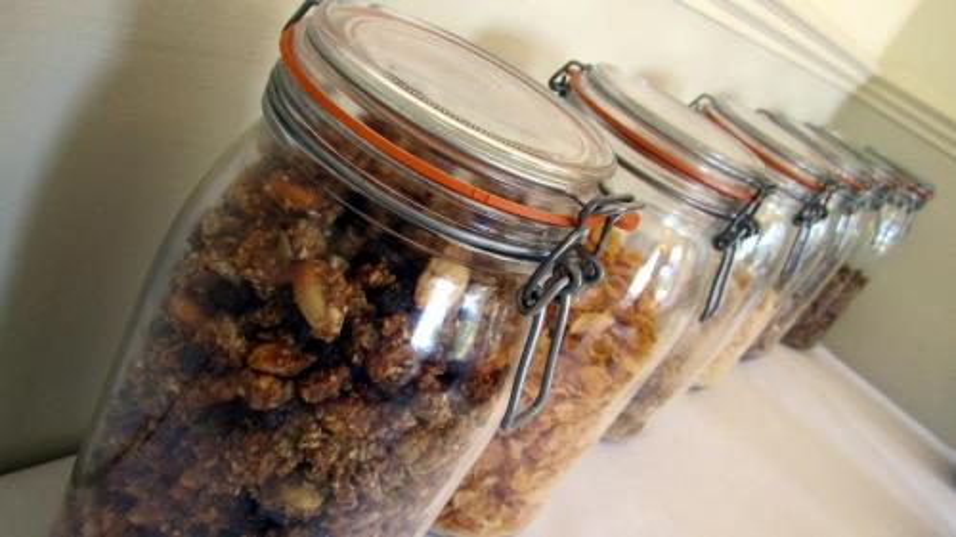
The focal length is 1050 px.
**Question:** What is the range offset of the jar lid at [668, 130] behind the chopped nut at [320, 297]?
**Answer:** 11.9cm

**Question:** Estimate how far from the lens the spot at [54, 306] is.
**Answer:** 37.2cm

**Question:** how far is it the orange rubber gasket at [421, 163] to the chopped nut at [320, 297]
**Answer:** 4.9cm

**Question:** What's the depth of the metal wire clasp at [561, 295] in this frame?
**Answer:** 31.2cm

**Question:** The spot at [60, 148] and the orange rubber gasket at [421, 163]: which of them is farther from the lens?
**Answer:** the spot at [60, 148]

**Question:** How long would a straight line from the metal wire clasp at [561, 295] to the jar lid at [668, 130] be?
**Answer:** 13.4cm

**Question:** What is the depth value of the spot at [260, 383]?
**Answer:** 30.1cm

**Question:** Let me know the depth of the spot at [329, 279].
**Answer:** 30.1cm

